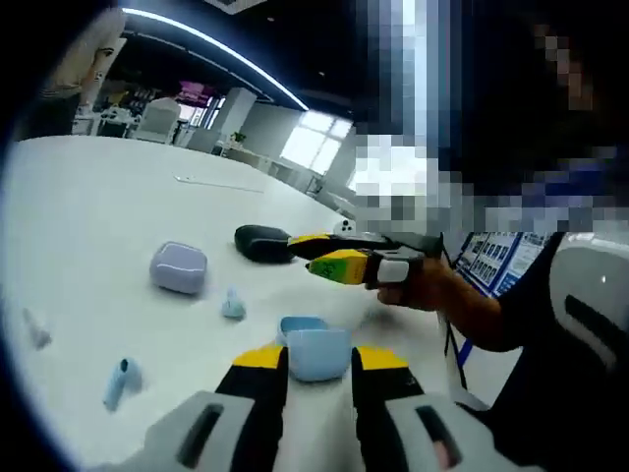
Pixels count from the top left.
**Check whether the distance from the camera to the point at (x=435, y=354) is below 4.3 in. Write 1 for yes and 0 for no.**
0

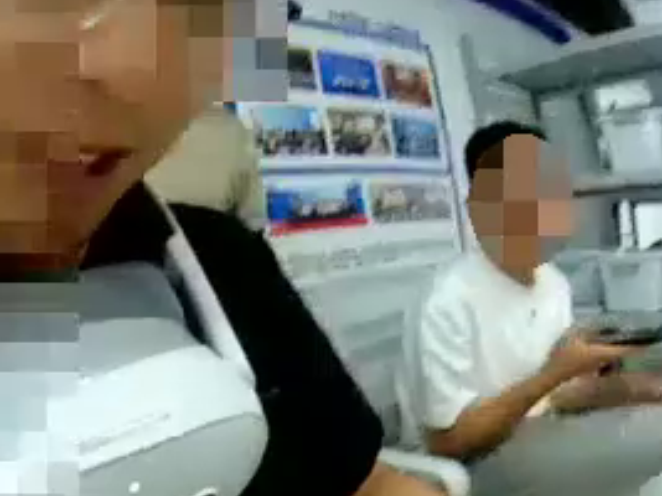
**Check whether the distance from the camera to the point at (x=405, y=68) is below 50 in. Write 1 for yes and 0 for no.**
0

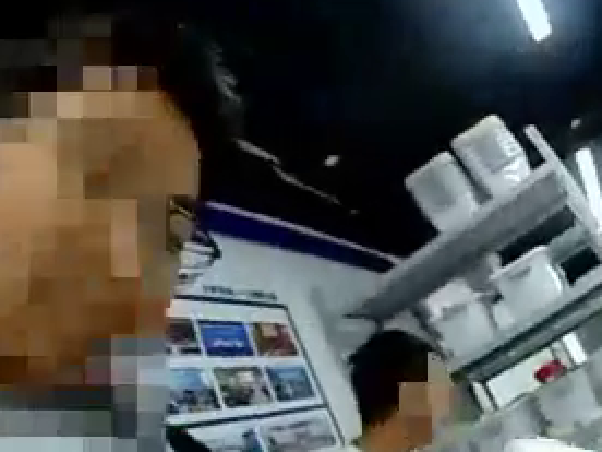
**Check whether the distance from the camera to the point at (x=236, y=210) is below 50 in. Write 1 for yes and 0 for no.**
0

